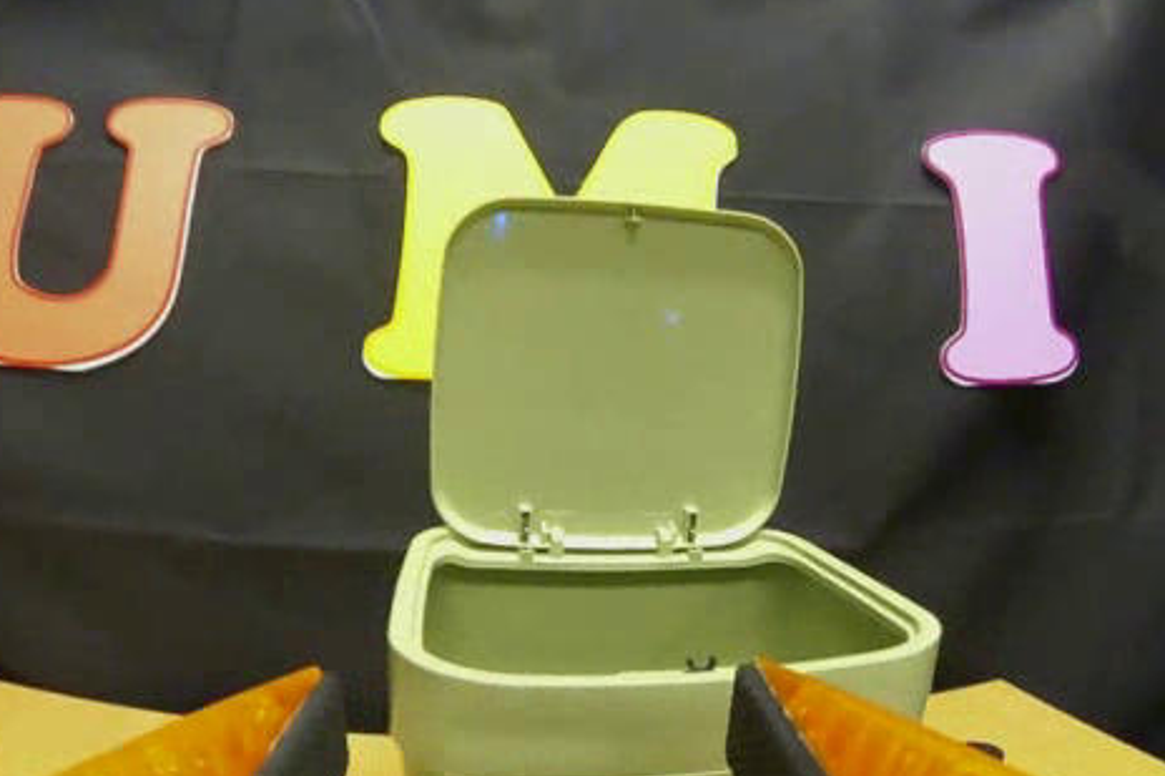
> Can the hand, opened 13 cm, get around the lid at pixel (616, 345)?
no
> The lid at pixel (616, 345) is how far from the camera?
About 38.2 cm from the camera.
